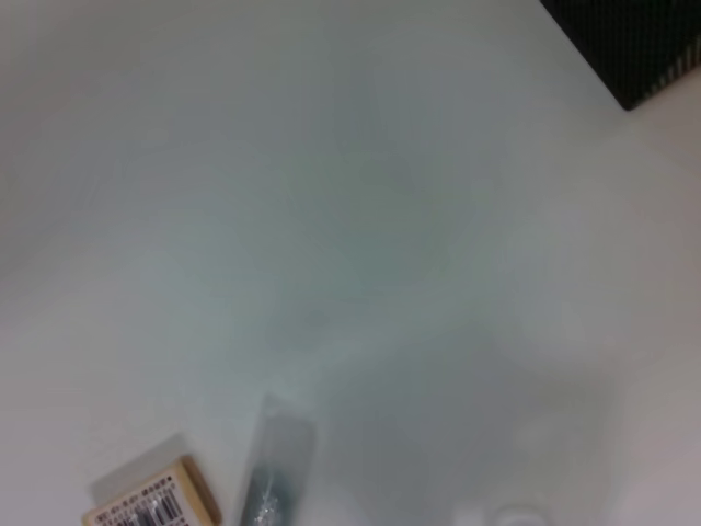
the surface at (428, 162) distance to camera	21.4 centimeters
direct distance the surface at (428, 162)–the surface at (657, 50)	7.1 centimeters
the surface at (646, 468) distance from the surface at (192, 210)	15.8 centimeters
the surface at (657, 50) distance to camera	18.6 centimeters
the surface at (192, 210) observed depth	21.4 centimeters
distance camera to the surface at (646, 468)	19.5 centimeters
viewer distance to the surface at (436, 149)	21.5 centimeters
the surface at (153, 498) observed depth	18.8 centimeters
